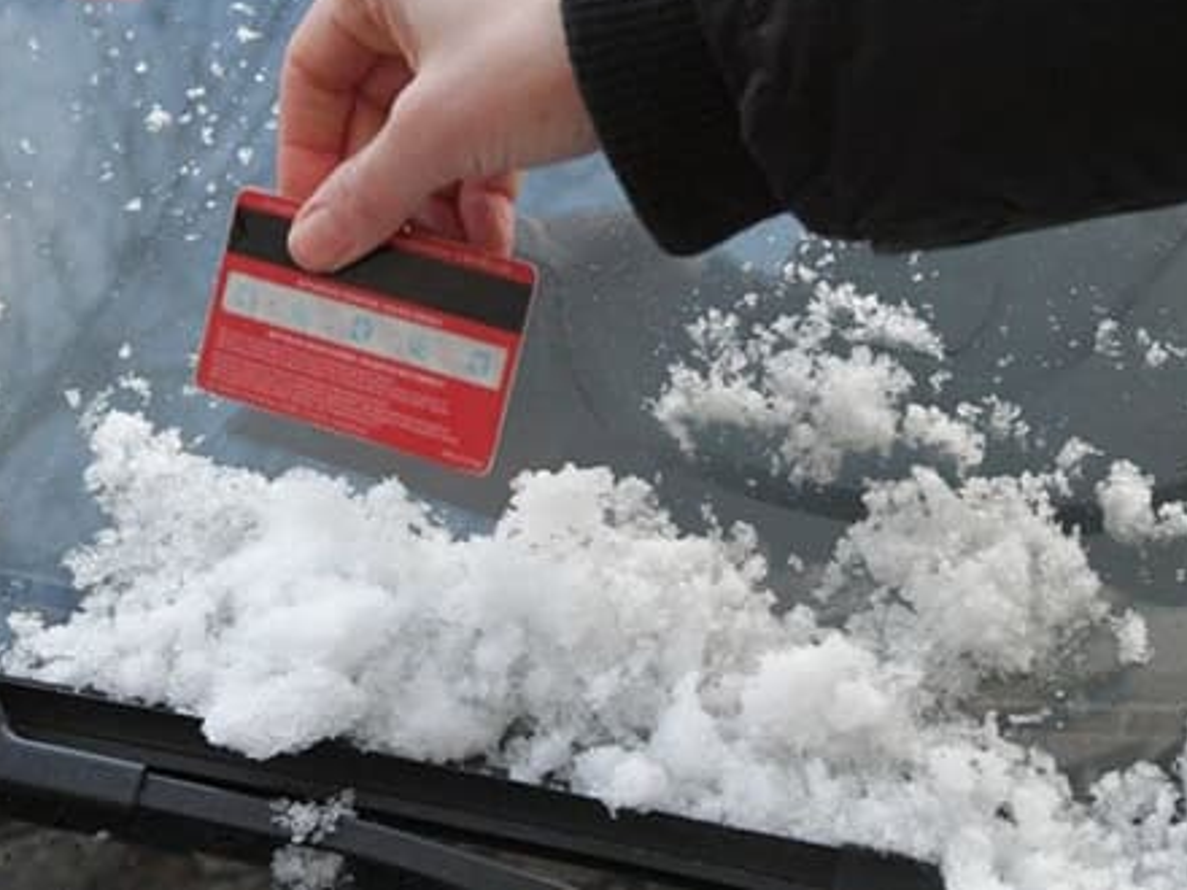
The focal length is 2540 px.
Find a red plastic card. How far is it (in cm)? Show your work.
Position in the image: (370, 338)
Opposite edges: (211, 300), (513, 373)
Apparent size = √((513 - 211)² + (373 - 300)²) = 311 px
Actual size ≈ 8.5 cm
Depth = focal length · actual size / apparent size = 2540 · 8.5 / 311 = 69.4 cm
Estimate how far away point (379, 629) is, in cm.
68.0
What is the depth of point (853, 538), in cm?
69.9
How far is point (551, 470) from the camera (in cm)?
70.9
